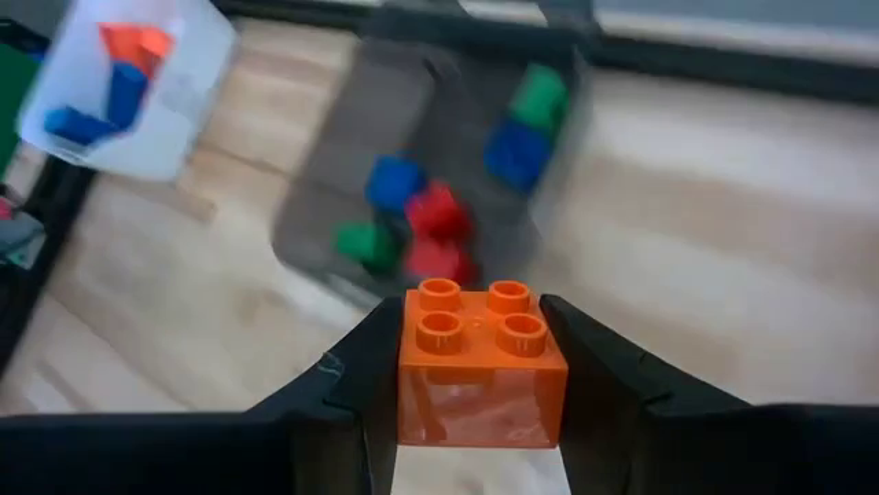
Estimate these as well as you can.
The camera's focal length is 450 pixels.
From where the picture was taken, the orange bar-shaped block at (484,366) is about 8.0 centimeters away.
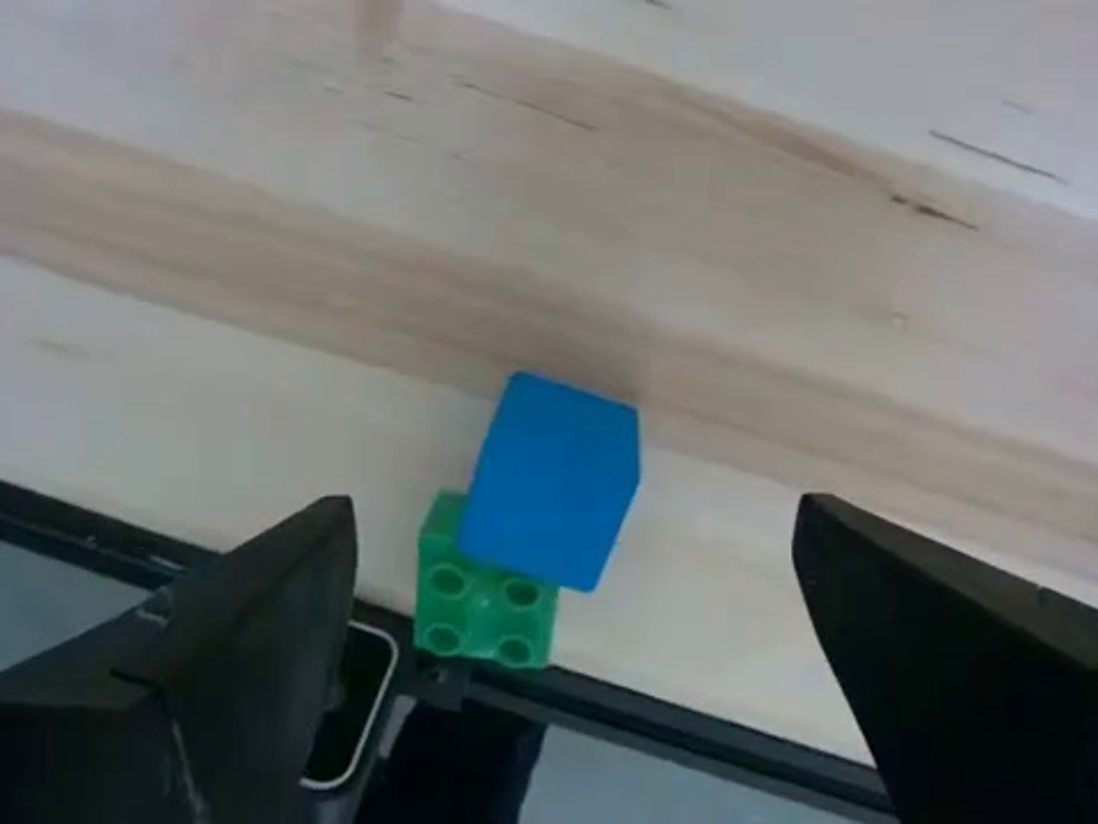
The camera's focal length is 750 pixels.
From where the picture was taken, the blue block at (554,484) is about 14.3 centimeters away.
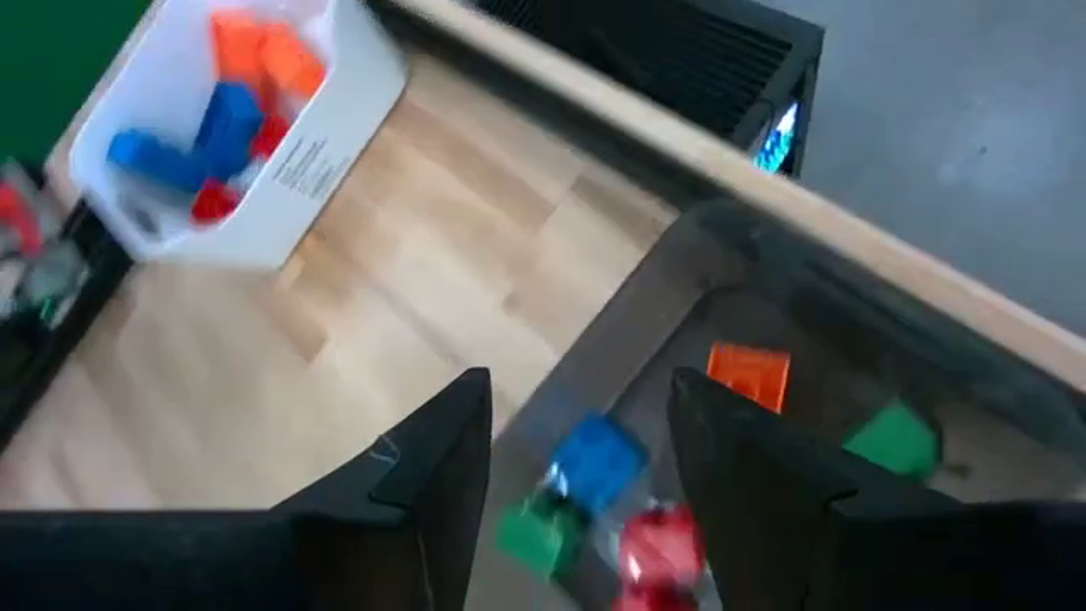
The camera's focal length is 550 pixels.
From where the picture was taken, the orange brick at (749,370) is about 23.2 centimeters away.
